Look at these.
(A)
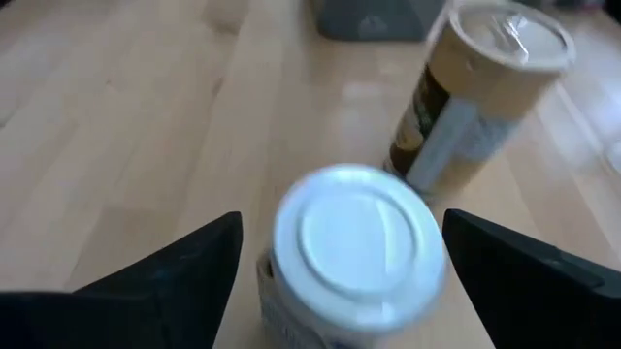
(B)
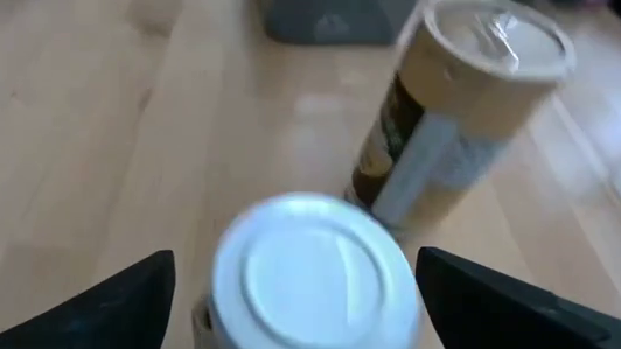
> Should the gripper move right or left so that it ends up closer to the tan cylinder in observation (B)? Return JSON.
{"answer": "right"}
